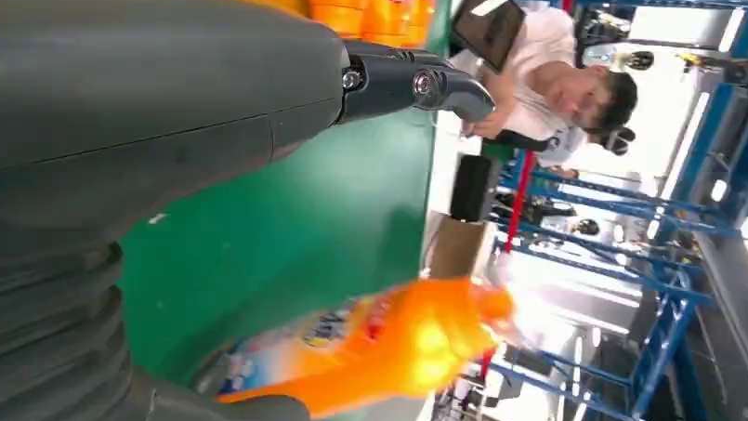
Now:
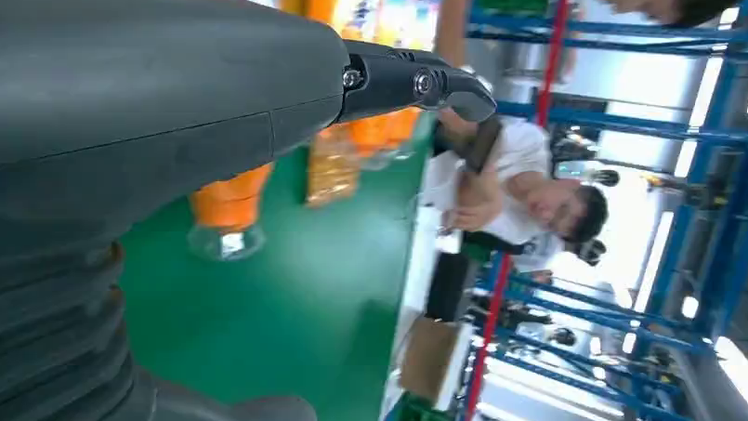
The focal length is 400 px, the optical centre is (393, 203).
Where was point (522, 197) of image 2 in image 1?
[545, 90]
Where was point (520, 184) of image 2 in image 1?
[543, 76]
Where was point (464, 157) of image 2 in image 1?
[482, 56]
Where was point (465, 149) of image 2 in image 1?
[485, 46]
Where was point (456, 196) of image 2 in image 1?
hidden
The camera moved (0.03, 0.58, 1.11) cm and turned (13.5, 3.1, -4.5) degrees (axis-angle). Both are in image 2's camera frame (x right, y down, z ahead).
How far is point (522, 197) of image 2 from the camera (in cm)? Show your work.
Match in image 1: (545, 90)
Lens distortion: small
Without the rotation = (545, 90) rotated by (-13.5, -3.1, 4.5) degrees = (520, 199)
Shift in x = 520 − 522 = -2 px, too small to triangulate
Estimated depth ≈ 133.3 cm
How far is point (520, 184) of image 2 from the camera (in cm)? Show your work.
Match in image 1: (543, 76)
Lens distortion: small
Without the rotation = (543, 76) rotated by (-13.5, -3.1, 4.5) degrees = (518, 186)
Shift in x = 518 − 520 = -2 px, too small to triangulate
Estimated depth ≈ 133.0 cm
